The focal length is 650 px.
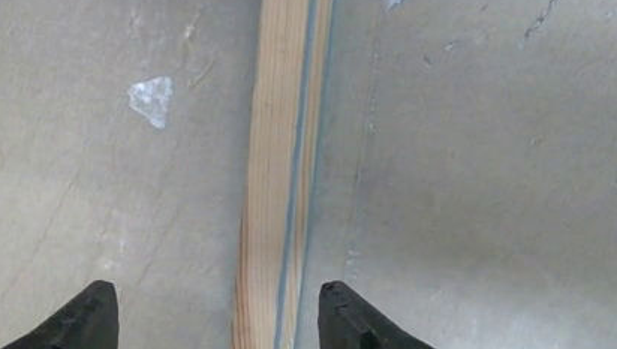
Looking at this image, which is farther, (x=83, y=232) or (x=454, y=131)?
(x=83, y=232)

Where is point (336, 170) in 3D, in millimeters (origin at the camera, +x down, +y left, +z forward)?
(-1, -8, 218)

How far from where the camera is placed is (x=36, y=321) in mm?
242

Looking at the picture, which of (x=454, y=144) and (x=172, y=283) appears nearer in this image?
(x=454, y=144)

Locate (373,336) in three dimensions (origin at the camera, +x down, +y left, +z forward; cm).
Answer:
(2.7, -1.1, 10.8)

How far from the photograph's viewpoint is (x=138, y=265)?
9.14 inches

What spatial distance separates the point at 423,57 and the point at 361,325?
0.12 metres

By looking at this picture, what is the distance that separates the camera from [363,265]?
0.725 feet

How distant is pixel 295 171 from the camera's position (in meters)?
0.21

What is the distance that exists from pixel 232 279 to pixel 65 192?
2.76 inches

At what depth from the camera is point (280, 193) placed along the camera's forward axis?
207 millimetres

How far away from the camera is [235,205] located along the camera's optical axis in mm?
224

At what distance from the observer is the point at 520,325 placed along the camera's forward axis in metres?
0.22

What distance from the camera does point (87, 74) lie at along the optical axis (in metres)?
0.22

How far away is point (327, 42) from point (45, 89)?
10.1 centimetres

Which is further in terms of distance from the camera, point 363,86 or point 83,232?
point 83,232

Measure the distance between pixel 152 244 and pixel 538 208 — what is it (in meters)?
0.13

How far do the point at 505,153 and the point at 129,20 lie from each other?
0.424 feet

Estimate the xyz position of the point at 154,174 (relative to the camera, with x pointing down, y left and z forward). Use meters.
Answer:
(0.000, 0.054, 0.226)

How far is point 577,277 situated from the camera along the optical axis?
0.21 meters

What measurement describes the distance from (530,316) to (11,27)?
0.20m
